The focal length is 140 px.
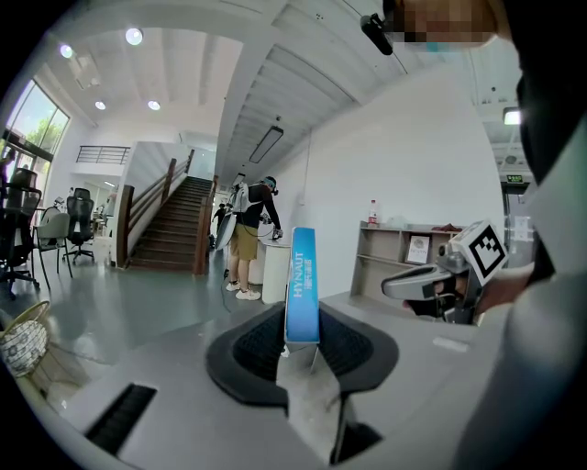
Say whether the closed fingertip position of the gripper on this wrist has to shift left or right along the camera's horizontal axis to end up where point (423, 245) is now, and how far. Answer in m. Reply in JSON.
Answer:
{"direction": "right", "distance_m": 0.825}

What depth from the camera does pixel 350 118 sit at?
1.298 metres

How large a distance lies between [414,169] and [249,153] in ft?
10.527

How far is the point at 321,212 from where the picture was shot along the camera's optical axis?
1.614 metres

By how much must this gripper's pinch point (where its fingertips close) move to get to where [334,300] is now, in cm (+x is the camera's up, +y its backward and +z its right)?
(-43.2, -82.7, 27.4)

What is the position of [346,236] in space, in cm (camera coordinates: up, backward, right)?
(-2.0, -129.0, 48.7)

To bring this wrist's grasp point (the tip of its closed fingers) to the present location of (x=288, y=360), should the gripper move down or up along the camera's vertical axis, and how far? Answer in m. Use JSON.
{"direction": "down", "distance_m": 0.912}

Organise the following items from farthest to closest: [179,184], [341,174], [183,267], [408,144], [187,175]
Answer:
1. [187,175]
2. [179,184]
3. [183,267]
4. [341,174]
5. [408,144]

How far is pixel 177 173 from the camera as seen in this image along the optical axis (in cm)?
355.1

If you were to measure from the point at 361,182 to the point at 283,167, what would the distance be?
191.2 centimetres

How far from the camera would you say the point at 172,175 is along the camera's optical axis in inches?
125.41

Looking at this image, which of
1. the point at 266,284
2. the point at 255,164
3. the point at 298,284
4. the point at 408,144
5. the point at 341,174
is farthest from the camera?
the point at 255,164

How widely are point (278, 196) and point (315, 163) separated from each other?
1116 mm

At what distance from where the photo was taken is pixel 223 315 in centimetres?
119.3

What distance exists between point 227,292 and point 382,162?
232.6 cm

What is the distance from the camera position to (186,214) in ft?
10.480

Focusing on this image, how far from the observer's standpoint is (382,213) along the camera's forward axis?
3.281 ft

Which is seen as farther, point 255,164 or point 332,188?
point 255,164

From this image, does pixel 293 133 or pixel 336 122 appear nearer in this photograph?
pixel 336 122

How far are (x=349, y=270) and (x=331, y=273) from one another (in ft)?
0.761

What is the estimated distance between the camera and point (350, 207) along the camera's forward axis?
1.268m

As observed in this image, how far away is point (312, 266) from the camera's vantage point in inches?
4.25

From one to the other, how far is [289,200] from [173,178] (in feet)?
13.358

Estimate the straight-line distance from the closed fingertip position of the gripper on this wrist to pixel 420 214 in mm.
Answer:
1088

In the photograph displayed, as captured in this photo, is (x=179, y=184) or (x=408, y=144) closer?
(x=408, y=144)

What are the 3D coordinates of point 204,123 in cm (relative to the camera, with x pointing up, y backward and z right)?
(365.7, -333.4, -301.7)

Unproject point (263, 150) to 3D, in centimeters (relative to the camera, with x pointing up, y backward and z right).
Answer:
(147.3, -217.1, -55.9)
